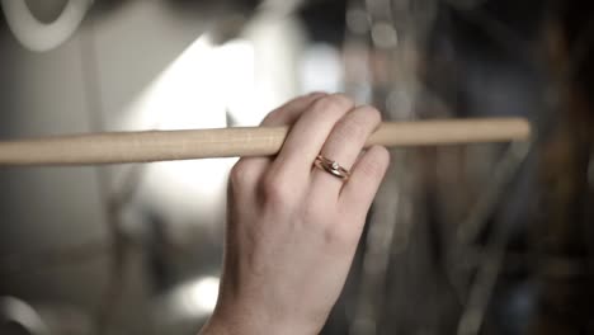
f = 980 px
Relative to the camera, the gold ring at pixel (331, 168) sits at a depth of 49.7 centimetres.
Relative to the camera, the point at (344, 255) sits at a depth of 51.2 centimetres.
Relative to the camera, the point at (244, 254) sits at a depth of 51.1 centimetres.
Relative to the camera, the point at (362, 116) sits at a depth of 51.5 centimetres.
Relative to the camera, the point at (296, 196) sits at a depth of 49.4 centimetres.
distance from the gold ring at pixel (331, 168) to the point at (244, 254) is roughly 6.5 centimetres
